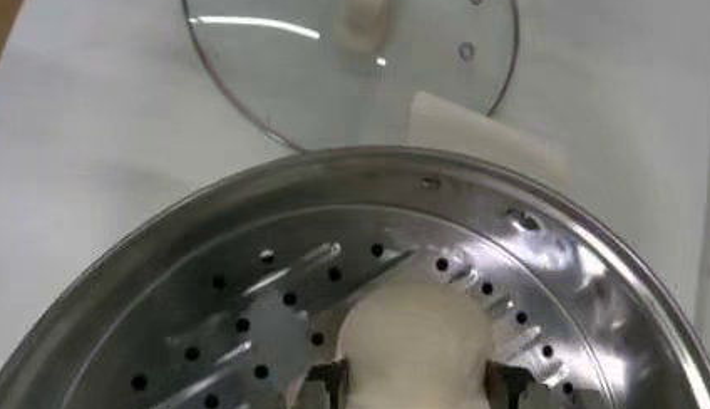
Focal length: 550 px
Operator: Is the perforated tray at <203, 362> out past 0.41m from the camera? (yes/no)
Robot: No
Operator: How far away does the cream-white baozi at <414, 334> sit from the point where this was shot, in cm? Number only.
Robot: 23.0
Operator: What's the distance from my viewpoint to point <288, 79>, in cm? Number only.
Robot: 44.0
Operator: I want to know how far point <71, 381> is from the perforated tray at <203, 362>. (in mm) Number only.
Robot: 57
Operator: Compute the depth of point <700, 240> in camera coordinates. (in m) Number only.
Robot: 0.493
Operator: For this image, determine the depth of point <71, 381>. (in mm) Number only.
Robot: 244
